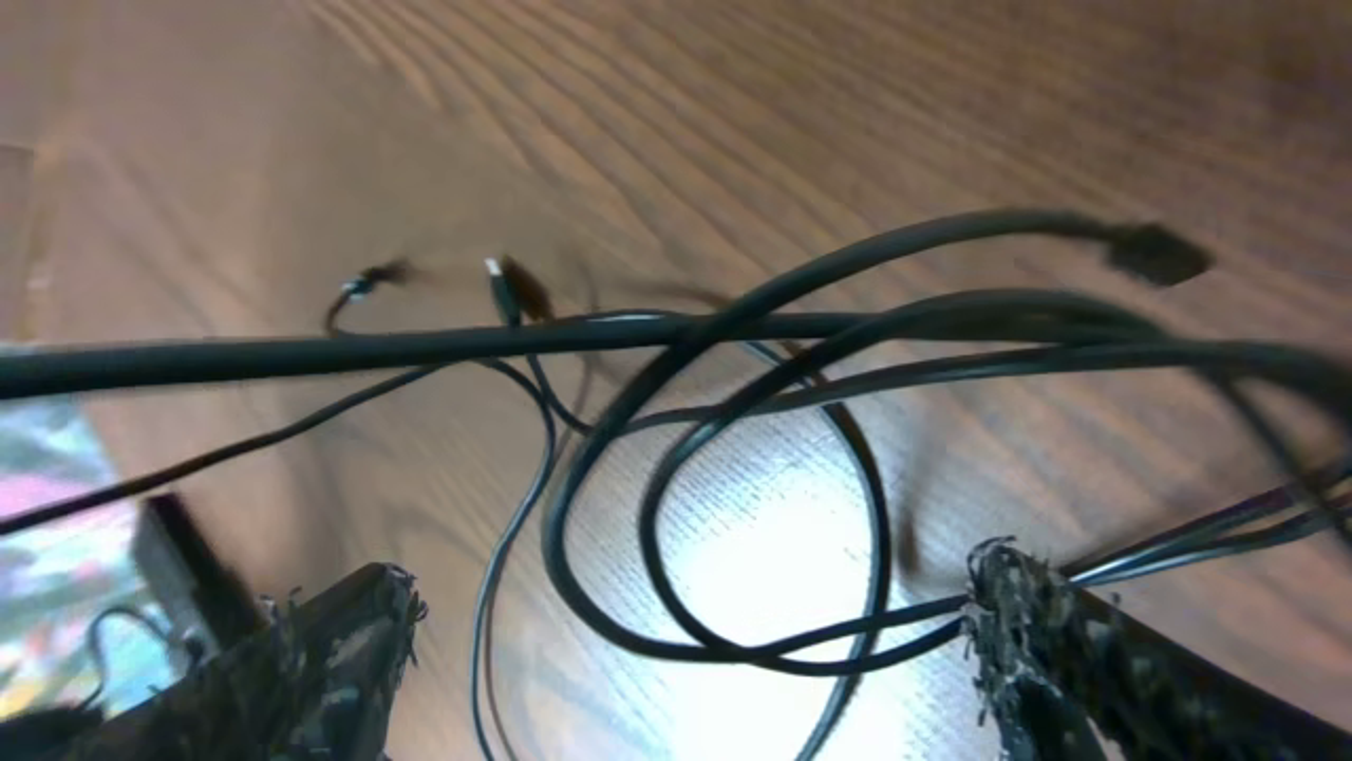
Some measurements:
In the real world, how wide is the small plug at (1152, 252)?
1.5 cm or so.
